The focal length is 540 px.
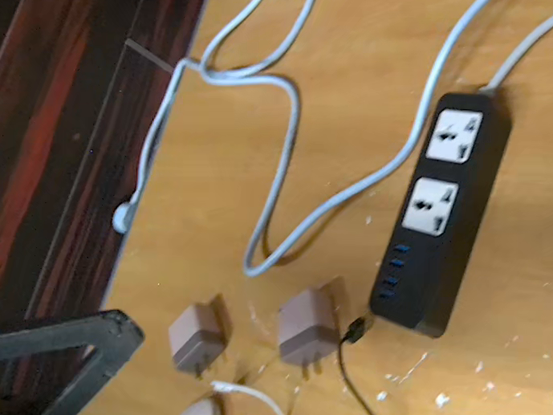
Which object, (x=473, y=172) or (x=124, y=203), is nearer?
(x=473, y=172)

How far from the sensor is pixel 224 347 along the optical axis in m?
0.510

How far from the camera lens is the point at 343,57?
1.720 feet

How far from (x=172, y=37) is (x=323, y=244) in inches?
18.58

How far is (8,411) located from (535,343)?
261mm

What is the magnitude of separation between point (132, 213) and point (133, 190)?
0.051 m

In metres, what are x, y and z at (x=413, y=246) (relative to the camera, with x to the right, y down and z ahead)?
(0.093, 0.024, 0.352)

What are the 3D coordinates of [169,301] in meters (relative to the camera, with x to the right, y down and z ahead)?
(-0.100, 0.092, 0.595)

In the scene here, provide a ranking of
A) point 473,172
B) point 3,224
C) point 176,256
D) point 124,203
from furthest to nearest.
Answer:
point 124,203
point 3,224
point 176,256
point 473,172

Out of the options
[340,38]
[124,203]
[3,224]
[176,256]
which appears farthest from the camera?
[124,203]

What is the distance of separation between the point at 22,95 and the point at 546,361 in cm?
63.7

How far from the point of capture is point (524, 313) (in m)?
0.308

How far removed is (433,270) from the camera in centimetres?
33.5

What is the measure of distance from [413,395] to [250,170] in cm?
29.2

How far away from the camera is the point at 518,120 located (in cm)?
35.9

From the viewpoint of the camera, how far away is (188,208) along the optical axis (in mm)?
628

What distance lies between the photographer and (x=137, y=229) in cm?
68.7

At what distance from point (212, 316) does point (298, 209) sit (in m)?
0.122

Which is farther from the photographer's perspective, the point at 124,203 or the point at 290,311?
the point at 124,203

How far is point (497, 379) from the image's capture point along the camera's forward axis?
0.308m

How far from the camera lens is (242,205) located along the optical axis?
22.01 inches

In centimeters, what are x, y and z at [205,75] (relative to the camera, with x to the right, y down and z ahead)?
(-6.9, -13.6, 66.1)

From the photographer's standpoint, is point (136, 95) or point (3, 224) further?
point (136, 95)
